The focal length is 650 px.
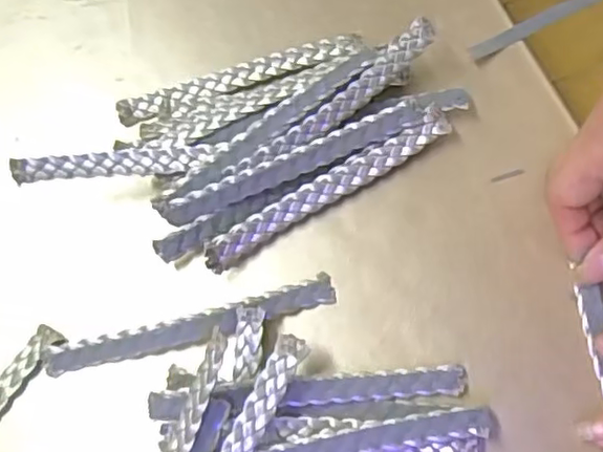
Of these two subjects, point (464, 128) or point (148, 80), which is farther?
point (148, 80)

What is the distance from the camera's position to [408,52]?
12.96 inches

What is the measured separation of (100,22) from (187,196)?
0.14 m

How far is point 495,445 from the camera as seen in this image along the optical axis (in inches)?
10.80

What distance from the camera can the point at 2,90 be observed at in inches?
15.14

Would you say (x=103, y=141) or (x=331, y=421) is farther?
(x=103, y=141)

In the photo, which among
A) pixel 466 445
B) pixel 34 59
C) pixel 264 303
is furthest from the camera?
pixel 34 59

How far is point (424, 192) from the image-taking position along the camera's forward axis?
322 mm

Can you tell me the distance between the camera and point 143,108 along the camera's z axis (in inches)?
14.13

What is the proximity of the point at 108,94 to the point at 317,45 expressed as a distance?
11.7 cm

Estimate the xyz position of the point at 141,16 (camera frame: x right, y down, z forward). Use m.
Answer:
(-0.092, -0.122, 0.389)

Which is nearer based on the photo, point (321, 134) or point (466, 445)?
point (466, 445)

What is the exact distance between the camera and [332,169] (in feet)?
1.06

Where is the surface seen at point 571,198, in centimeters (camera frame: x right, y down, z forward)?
(11.6, -1.2, 27.1)

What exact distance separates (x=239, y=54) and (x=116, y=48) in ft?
0.23

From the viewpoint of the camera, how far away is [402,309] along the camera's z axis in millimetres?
304

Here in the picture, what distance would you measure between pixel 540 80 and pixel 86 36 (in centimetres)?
25.8

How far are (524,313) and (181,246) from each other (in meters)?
0.17

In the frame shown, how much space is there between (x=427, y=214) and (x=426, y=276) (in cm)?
3.2

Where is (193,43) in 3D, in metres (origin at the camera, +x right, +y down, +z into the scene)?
(-0.060, -0.103, 0.375)

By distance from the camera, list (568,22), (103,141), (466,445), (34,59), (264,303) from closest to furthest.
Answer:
(466,445) < (264,303) < (103,141) < (34,59) < (568,22)

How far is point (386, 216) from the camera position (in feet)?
1.05

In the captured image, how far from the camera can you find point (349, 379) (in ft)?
0.94
